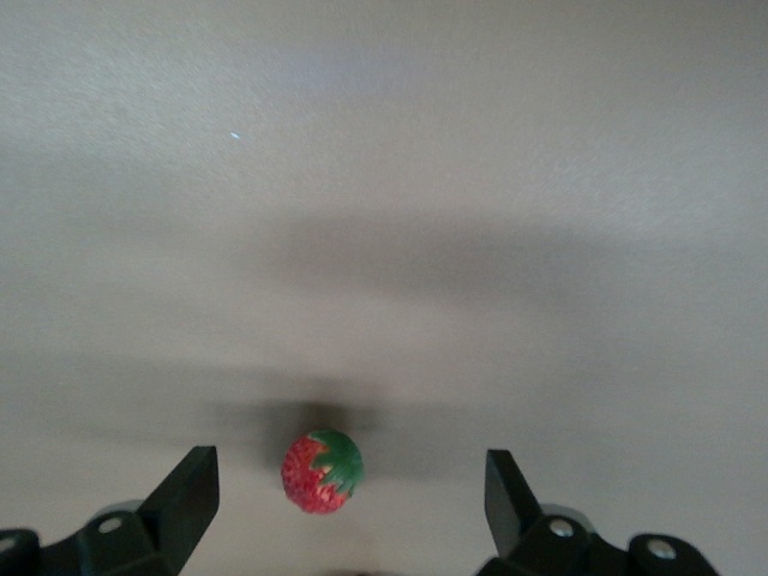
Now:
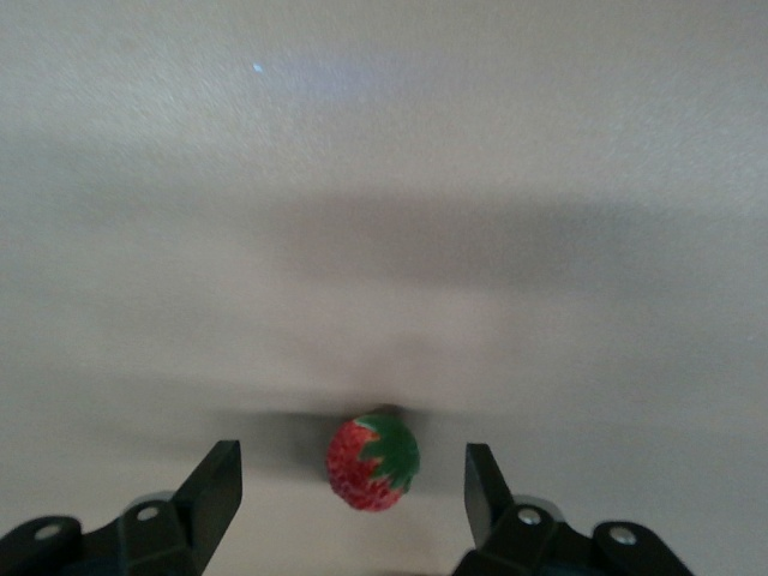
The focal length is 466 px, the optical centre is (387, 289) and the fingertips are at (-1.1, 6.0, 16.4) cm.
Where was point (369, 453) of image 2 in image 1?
[319, 463]
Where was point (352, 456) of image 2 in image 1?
[304, 466]
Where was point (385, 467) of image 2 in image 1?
[333, 475]
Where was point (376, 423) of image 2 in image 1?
[325, 437]
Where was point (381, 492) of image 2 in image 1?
[328, 497]
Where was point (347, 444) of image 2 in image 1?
[300, 456]
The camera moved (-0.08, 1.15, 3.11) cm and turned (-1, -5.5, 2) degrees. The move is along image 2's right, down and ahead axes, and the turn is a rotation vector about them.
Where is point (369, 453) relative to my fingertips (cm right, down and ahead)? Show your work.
Match in image 1: (319, 463)
Lens distortion: small
Corrected for the turn = (319, 463) rotated by (1, 5.5, -2) degrees = (370, 454)
Parallax in x = 370 - 369 = 1 px, too small to triangulate
Depth by eye ≈ 15.0 cm
Right of the camera = (x - centre x) * depth / focal length = (369 - 387) * 15.0 / 466 = -0.6 cm
Down from the camera = (y - centre y) * depth / focal length = (453 - 289) * 15.0 / 466 = 5.3 cm
Offset = (right, down, depth) - fingertips = (-0.6, 5.3, 15.0) - (-1.1, 6.0, 16.4) = (0.5, -0.7, -1.4) cm
Would the fingertips close on that exact spot? yes
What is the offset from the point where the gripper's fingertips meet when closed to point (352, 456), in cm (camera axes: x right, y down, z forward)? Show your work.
Match in image 1: (304, 466)
Lens distortion: small
Corrected for the turn = (304, 466) rotated by (1, 5.5, -2) degrees = (356, 457)
Parallax in x = 356 - 352 = 4 px, too small to triangulate
Depth by eye ≈ 15.2 cm
Right of the camera = (x - centre x) * depth / focal length = (352 - 387) * 15.2 / 466 = -1.1 cm
Down from the camera = (y - centre y) * depth / focal length = (456 - 289) * 15.2 / 466 = 5.4 cm
Offset = (right, down, depth) - fingertips = (-1.1, 5.4, 15.2) - (-1.1, 6.0, 16.4) = (0.0, -0.6, -1.2) cm
Would the fingertips close on that exact spot? yes
